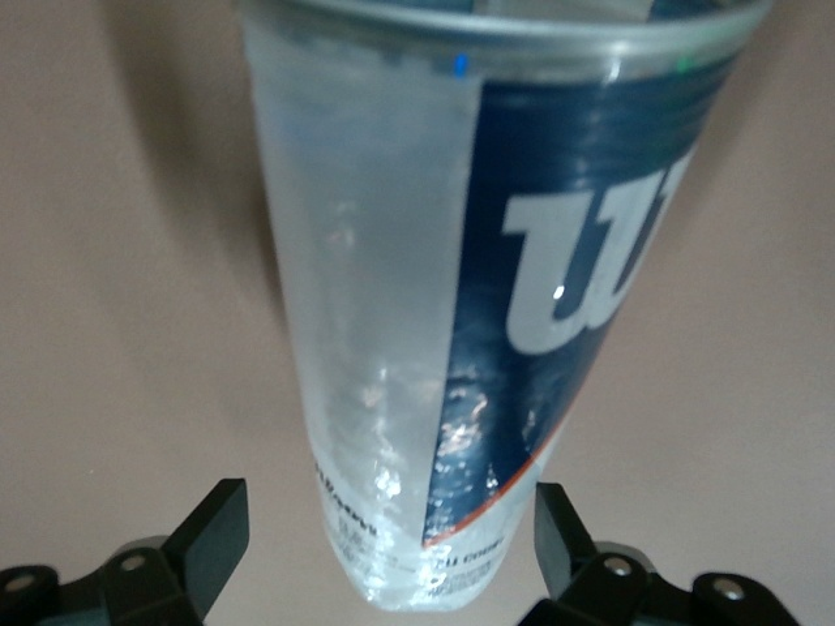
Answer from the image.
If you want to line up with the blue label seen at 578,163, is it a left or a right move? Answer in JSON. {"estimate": "right"}
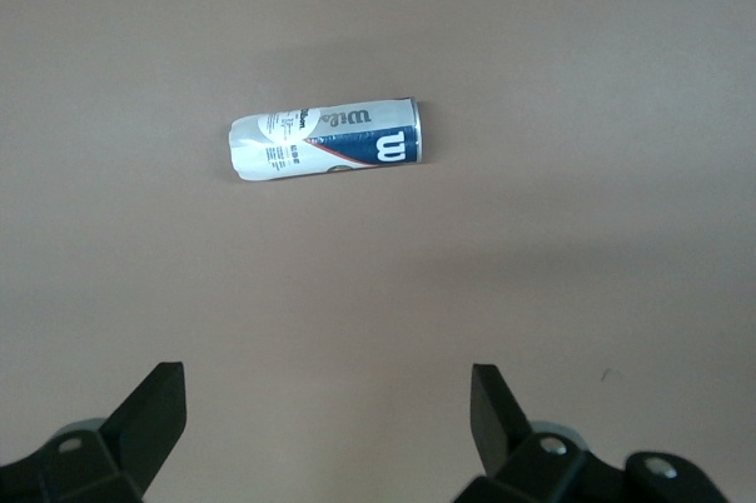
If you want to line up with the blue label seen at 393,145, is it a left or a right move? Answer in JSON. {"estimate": "right"}
